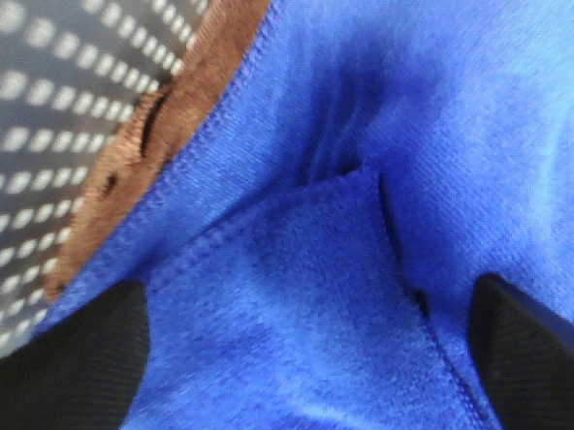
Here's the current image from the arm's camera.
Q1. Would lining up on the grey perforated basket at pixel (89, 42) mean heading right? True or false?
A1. false

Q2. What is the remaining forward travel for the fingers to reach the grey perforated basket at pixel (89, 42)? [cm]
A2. 0.5 cm along the approach axis.

